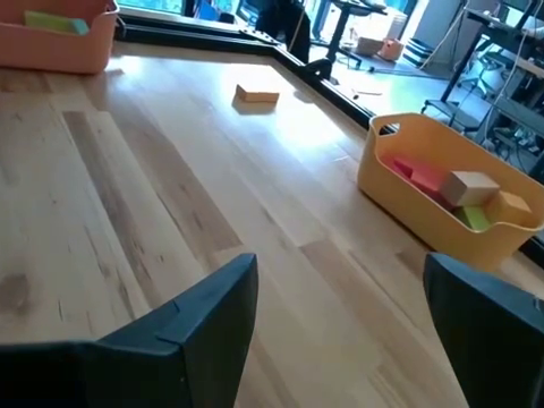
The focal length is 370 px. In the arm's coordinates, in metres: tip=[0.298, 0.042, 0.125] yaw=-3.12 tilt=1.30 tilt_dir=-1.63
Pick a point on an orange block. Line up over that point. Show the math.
Orange block: pixel (506, 209)
Going straight down, the gripper lands: below the image
Offset right in the image ≈ 0.236 m
Offset up in the image ≈ 0.238 m
Image right, in the arm's axes = (cos(yaw), sin(yaw)) = (cos(-3.12), sin(-3.12)) = (-1.000, -0.022)
Image up, in the arm's axes = (-sin(yaw), cos(yaw)) = (0.022, -1.000)
Move = offset right × image right + offset up × image up = 0.236 × (-1.000, -0.022) + 0.238 × (0.022, -1.000) = (-0.231, -0.243) m
Goal = tip + move = (0.298, 0.042) + (-0.231, -0.243) = (0.067, -0.201) m
Distance to move = √((-0.231)² + (-0.243)²) = 0.335 m
Lined up before moving (within 0.02 m)? 0.335 ≥ 0.02, so no
